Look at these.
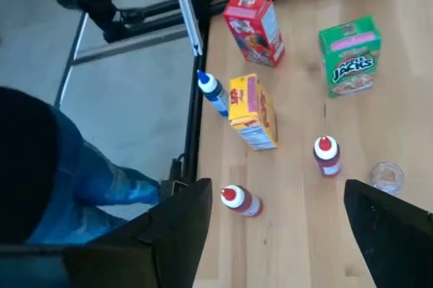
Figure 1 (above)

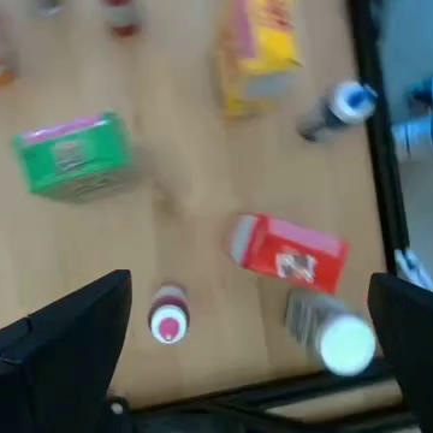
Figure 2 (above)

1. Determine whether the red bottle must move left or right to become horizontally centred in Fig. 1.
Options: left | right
left
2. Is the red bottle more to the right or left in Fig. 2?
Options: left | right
left
